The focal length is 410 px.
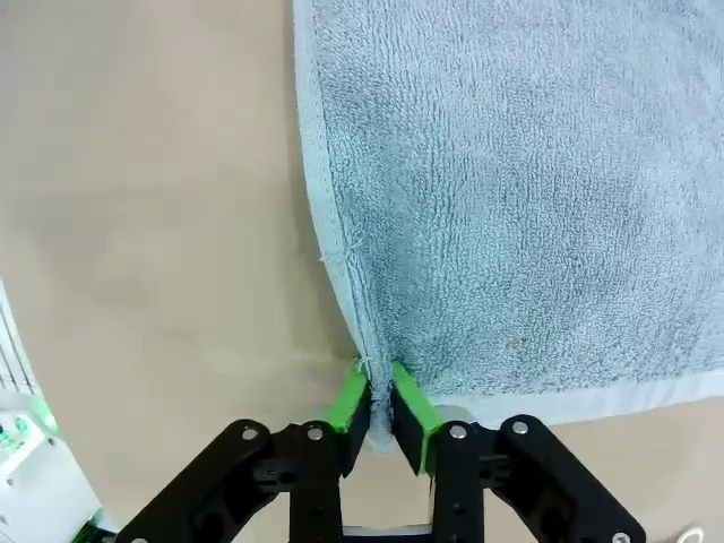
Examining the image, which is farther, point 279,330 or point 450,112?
point 279,330

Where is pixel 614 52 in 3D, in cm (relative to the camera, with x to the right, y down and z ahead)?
(8.5, -7.6, 10.6)

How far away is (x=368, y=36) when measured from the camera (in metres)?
0.109

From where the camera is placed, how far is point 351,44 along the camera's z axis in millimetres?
110

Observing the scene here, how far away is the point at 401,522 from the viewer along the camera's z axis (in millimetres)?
187

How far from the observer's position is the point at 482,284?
0.136 m

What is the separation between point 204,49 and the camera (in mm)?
113

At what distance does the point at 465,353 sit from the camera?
144mm

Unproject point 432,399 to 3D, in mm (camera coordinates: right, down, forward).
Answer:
(26, 47, 150)

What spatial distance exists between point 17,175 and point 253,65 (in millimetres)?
115

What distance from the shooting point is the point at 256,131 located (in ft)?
0.402

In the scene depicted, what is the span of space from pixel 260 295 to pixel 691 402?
22.2 cm

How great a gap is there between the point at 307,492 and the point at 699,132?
176mm

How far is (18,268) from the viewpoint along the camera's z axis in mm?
140

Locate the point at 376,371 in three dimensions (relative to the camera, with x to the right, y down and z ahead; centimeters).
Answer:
(0.4, 3.2, 13.9)

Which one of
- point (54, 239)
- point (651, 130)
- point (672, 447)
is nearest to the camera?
point (651, 130)

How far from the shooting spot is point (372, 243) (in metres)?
0.132

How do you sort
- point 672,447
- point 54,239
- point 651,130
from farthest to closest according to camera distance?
point 672,447 → point 54,239 → point 651,130

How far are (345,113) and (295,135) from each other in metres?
0.017

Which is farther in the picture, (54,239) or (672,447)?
(672,447)

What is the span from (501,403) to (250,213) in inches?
4.67

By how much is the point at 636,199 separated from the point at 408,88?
9.0 cm

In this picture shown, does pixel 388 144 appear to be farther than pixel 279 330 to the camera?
No
